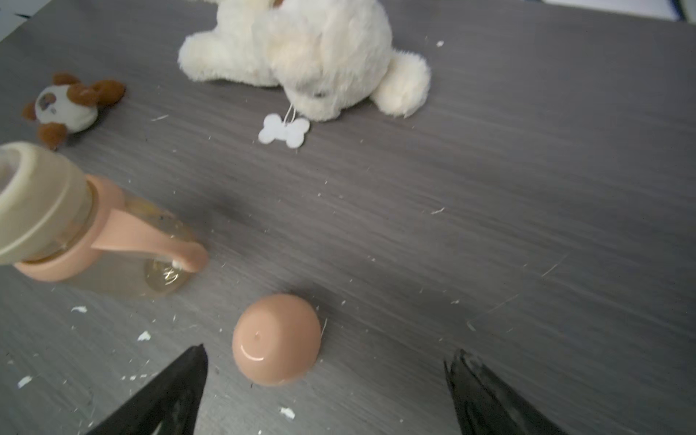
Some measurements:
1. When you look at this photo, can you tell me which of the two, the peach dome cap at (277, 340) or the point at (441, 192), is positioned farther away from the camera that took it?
The point at (441, 192)
